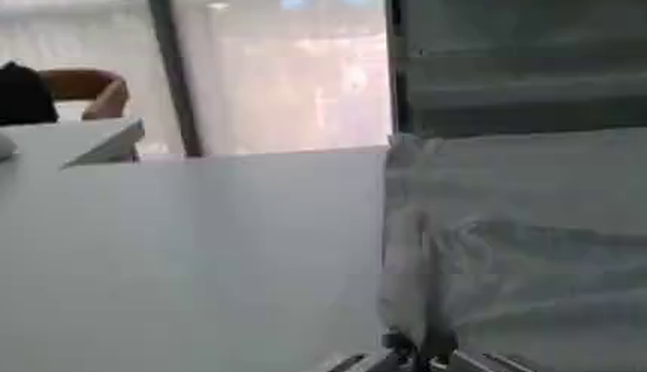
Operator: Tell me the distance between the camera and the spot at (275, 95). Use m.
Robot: About 1.69 metres.
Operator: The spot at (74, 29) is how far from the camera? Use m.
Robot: Around 1.73 metres.
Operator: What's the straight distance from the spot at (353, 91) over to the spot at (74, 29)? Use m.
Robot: The distance is about 0.91 metres.
